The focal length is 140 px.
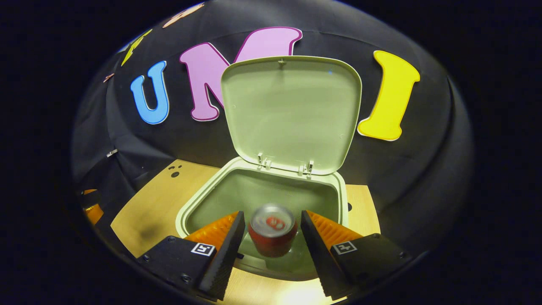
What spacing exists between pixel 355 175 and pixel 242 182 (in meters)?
0.402

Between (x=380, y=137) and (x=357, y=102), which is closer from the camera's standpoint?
(x=357, y=102)

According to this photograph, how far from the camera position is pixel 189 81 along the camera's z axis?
284mm

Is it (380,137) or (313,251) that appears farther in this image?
(380,137)

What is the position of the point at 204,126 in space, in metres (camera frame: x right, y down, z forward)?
(-0.220, -0.117, 0.404)

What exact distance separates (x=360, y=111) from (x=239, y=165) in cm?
31.0

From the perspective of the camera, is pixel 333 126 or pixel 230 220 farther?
pixel 333 126

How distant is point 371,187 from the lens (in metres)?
0.457

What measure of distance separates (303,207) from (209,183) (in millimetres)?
213

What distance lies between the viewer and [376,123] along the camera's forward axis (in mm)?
263

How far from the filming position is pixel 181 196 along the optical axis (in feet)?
1.543

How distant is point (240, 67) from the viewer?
0.143 metres

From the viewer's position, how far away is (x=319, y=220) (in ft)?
0.386

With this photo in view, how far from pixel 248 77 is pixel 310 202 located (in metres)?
0.283

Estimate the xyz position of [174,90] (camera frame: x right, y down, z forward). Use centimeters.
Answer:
(-31.6, -25.1, 30.8)

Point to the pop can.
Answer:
(272,229)

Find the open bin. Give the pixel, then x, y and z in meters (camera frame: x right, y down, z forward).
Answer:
(193, 202), at (-0.108, 0.072, 0.158)

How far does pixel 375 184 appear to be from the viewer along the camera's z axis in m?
0.436

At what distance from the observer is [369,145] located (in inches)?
12.60
